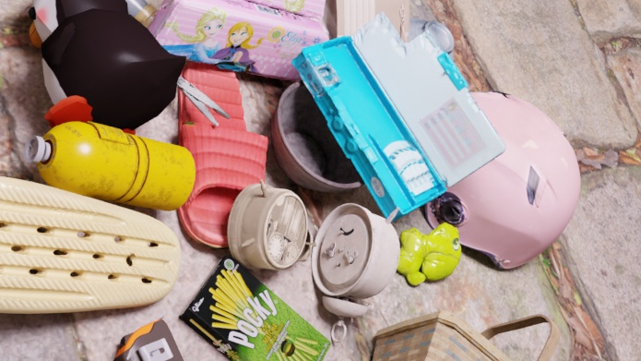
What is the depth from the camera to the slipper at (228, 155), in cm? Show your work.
Edges: (223, 70), (220, 248)
True size parallel to the image plane ~ 19.9 cm
Size in pixels = sqrt((223 - 220)**2 + (248 - 70)**2) = 178 px
Focal length ~ 850 px
Depth = focal length * true size / size in pixels = 850 * 19.9 / 178 = 95.0 cm
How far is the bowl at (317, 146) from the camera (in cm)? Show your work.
Edges: (284, 89), (347, 191)
True size parallel to the image plane ~ 14.4 cm
Size in pixels = sqrt((347 - 284)**2 + (191 - 89)**2) = 120 px
Depth = focal length * true size / size in pixels = 850 * 14.4 / 120 = 102.0 cm
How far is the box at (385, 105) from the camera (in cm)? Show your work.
Edges: (339, 36), (439, 196)
True size parallel to the image plane ~ 22.5 cm
Size in pixels = sqrt((439 - 339)**2 + (196 - 36)**2) = 189 px
Depth = focal length * true size / size in pixels = 850 * 22.5 / 189 = 101.2 cm
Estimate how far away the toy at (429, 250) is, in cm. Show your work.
Edges: (399, 253), (461, 253)
True size parallel to the image plane ~ 7.7 cm
Size in pixels = 461 - 399 = 62 px
Depth = focal length * true size / size in pixels = 850 * 7.7 / 62 = 105.6 cm
